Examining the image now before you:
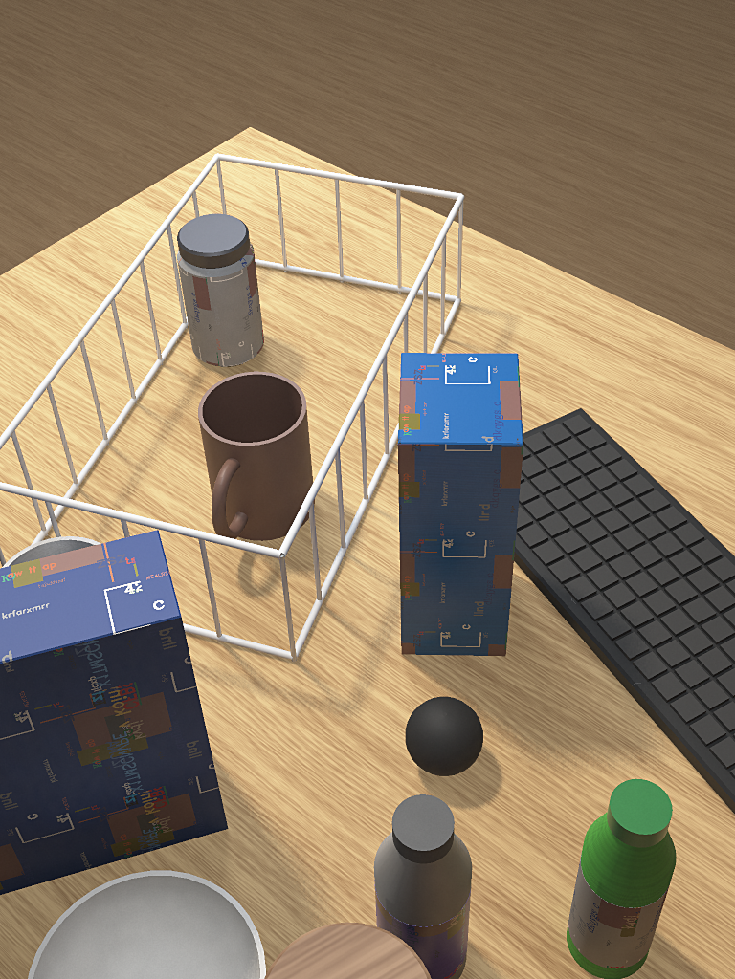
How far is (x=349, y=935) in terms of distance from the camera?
1.947 feet

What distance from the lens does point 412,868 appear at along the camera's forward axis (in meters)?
0.620

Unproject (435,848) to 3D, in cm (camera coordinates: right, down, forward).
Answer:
(3.2, 17.0, 60.5)

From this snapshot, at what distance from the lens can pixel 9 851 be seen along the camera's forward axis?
0.724 metres

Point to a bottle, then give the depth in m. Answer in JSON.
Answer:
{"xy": [622, 881], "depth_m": 0.632}

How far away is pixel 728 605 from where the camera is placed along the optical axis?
86.5cm

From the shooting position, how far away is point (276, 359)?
1.080m

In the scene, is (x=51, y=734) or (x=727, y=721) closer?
(x=51, y=734)

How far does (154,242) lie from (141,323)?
12.1 cm

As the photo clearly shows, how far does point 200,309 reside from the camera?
102.7cm

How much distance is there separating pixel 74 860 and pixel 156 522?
0.209m

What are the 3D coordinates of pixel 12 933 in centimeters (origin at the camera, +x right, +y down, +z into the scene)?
(-20.5, 25.7, 73.8)

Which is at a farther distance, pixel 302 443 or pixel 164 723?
pixel 302 443

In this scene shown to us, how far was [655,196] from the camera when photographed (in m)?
2.687

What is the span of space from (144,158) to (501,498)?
90.58 inches

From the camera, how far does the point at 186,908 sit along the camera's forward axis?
72.2 cm

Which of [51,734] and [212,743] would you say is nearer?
[51,734]

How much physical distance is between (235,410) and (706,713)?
0.393 meters
